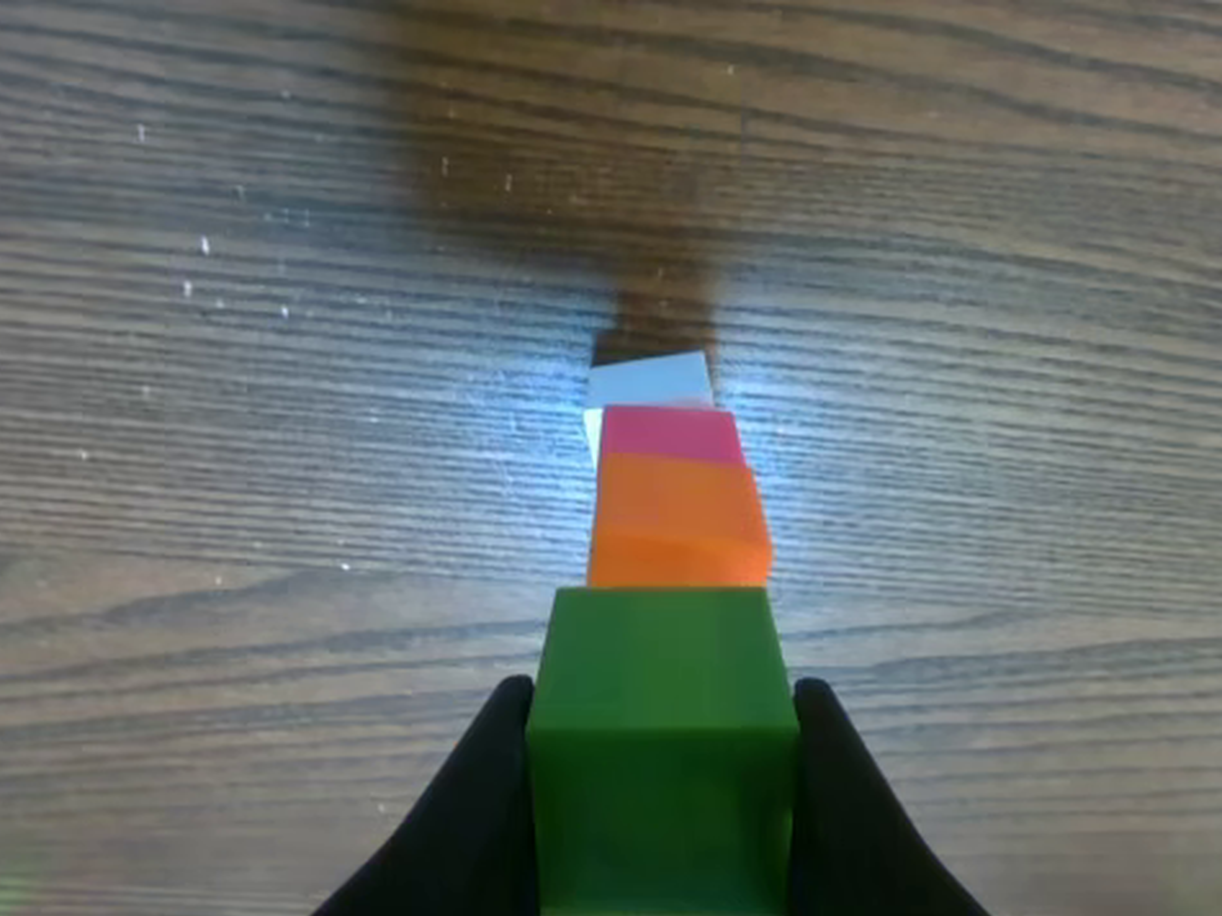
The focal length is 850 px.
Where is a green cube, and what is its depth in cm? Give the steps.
Position in the image: (662, 724)
Edges: (531, 752), (793, 752)
Size in the image = 793 - 531 = 262 px
Actual size ≈ 2.6 cm
Depth = focal length * actual size / size in the image = 850 * 2.6 / 262 = 8.4 cm
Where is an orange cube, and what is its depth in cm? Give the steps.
Position in the image: (677, 536)
Edges: (595, 519), (762, 519)
Size in the image = 762 - 595 = 167 px
Actual size ≈ 2.5 cm
Depth = focal length * actual size / size in the image = 850 * 2.5 / 167 = 12.7 cm
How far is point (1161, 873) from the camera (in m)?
0.263
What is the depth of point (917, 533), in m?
0.207
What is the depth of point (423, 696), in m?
0.226
